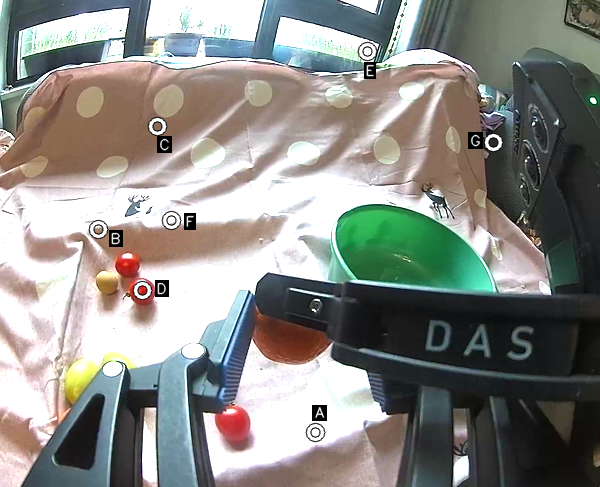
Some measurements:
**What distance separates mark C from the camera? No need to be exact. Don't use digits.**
forty-nine centimetres

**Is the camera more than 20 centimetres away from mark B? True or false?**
true

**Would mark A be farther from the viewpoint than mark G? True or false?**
false

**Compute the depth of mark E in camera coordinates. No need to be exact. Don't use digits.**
one hundred twenty-three centimetres

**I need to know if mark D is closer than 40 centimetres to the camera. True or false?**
true

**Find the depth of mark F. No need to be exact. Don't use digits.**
thirty-two centimetres

